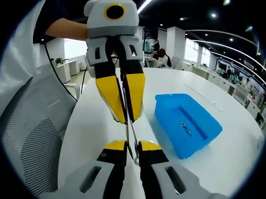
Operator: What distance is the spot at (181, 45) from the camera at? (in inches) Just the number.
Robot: 126.2
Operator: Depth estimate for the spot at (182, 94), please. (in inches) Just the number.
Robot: 9.6
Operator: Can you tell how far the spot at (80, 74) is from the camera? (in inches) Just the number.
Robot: 134.8
